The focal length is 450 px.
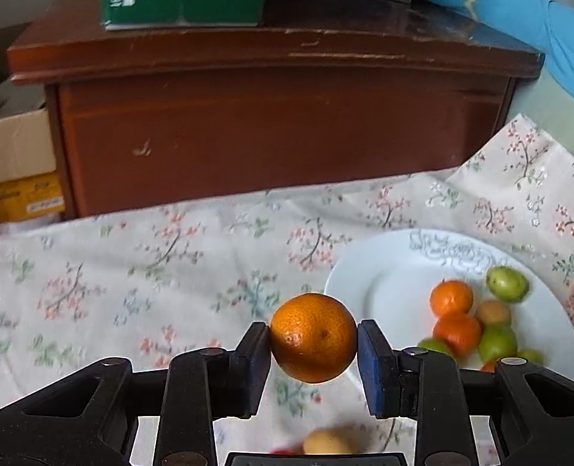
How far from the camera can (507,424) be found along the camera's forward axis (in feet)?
0.238

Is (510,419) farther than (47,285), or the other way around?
(47,285)

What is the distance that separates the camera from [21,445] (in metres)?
0.057

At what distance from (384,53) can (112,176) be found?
0.790 ft

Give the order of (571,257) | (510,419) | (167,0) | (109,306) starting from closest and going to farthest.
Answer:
(510,419), (167,0), (109,306), (571,257)

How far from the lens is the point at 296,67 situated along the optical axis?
1.099 feet

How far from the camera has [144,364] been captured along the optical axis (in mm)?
271

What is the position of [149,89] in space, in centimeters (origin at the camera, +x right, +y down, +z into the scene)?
(-10.2, -10.5, 31.0)

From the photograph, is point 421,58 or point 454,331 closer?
point 454,331

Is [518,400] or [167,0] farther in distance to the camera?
[167,0]

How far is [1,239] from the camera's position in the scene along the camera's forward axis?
1.085 ft

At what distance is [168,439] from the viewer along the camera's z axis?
68 millimetres

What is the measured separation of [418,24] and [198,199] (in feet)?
0.877

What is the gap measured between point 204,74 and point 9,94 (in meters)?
0.388

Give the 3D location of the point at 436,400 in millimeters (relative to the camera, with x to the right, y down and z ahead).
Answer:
(28, 32, 78)

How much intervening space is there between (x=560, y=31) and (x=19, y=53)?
1.587 feet

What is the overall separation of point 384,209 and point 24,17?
0.612 m

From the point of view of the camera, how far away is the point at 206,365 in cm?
10.0

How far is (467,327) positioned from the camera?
0.279 metres

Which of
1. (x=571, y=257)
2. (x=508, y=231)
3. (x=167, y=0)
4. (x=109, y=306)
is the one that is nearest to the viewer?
(x=167, y=0)

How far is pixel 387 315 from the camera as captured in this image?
31.7 cm

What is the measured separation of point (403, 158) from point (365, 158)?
45mm

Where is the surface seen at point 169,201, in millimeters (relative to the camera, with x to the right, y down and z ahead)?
(-102, -27, 379)
